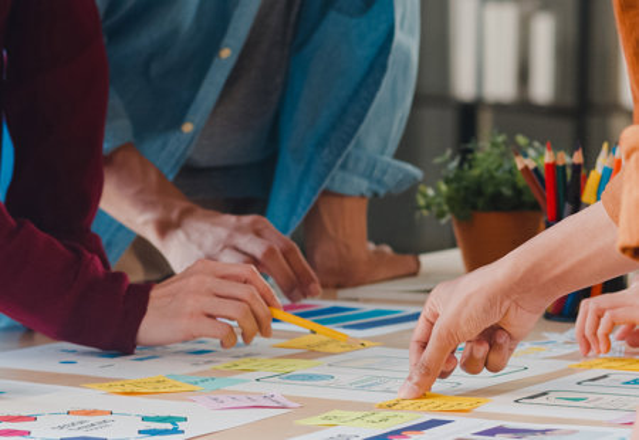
how far away is the pink sticky note at x=243, y=400 from the camera in this shot
Roughly is fine. Don't use digits. Five feet.
Camera-wise, the yellow sticky note at x=359, y=419 or the colored pencil at x=313, y=327, which is closer? The yellow sticky note.
Please report the distance between the lens and the scattered document at x=381, y=378. Roughly is fine. Don't use digits. Five feet.
